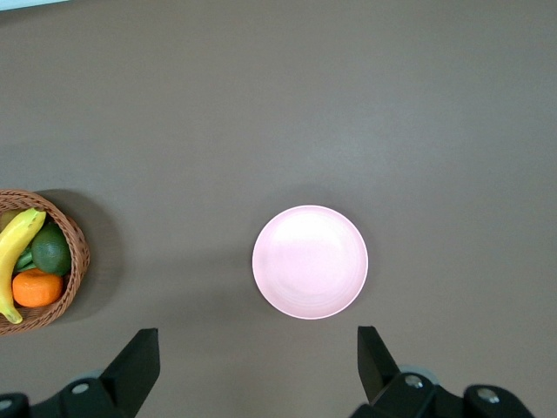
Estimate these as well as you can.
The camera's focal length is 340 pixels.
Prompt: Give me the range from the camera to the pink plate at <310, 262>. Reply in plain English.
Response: About 58.5cm.

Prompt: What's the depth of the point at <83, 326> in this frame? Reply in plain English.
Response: 62.8cm from the camera.

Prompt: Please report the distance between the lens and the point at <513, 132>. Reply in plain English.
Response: Roughly 55.3cm.

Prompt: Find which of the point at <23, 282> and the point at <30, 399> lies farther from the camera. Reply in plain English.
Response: The point at <30, 399> is the more distant one.

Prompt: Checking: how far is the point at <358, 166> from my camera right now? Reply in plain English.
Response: Approximately 57.6cm.

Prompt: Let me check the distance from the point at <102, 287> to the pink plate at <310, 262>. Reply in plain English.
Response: I'd say 38.8cm.

